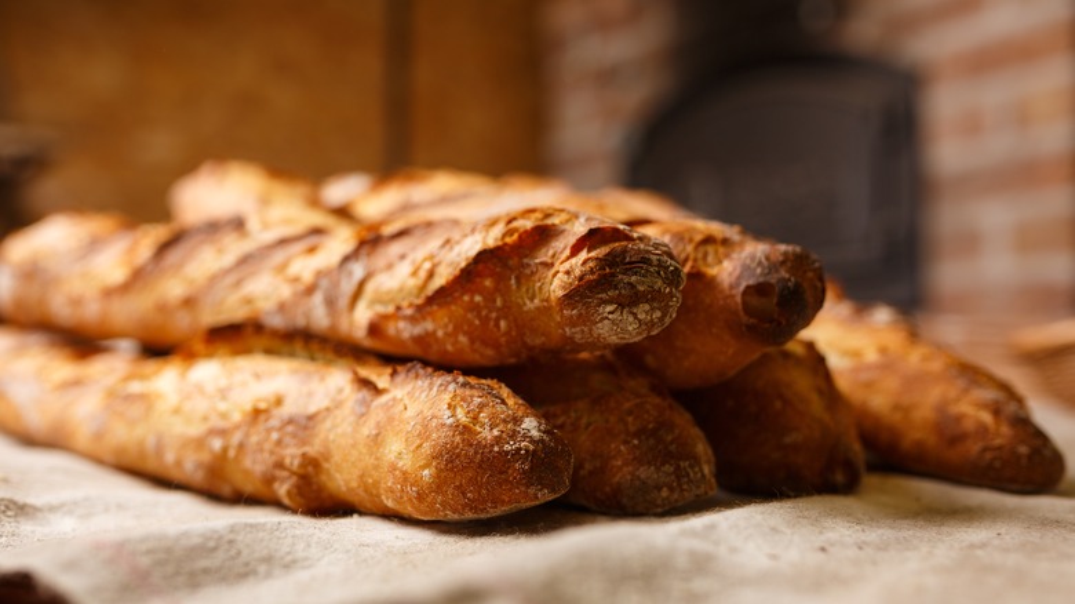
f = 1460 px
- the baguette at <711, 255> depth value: 0.71 metres.
